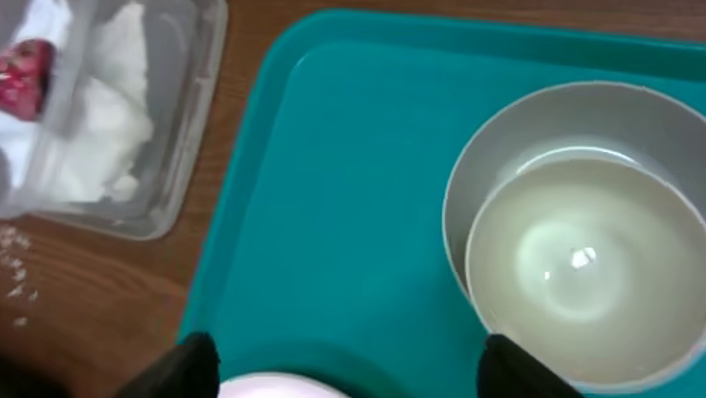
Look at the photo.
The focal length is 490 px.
From the lens, the grey bowl located at <594, 120> is about 223mm away.
The camera sees the small white bowl located at <586, 272> at a depth of 240mm.
Looking at the teal tray located at <337, 181> and pixel <94, 368>, what sits nearer the lens is the teal tray located at <337, 181>.
Of pixel <462, 333> and pixel <90, 336>, the camera is farther from pixel <90, 336>.
Pixel <601, 149> lies at roughly 231mm from the camera.
The distance separating the grey bowl located at <594, 120> and the teal tray located at <337, 181> is roughly 143mm.
Looking through the camera, pixel <345, 125> is about 303mm away.
The distance from the camera to pixel <459, 61> is 282mm.
